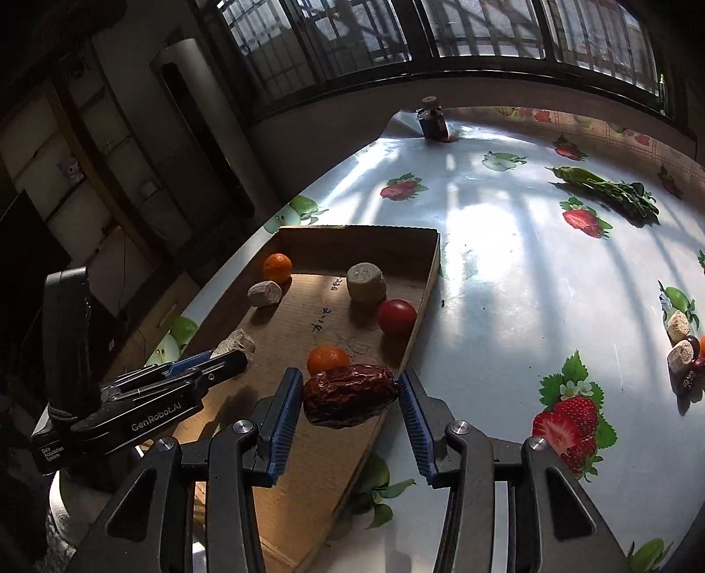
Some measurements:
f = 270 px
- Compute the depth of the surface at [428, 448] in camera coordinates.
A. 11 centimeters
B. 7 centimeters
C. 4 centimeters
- B. 7 centimeters
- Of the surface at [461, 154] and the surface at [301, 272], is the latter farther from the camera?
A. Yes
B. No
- B. No
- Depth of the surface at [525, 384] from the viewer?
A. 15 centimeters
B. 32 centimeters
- A. 15 centimeters
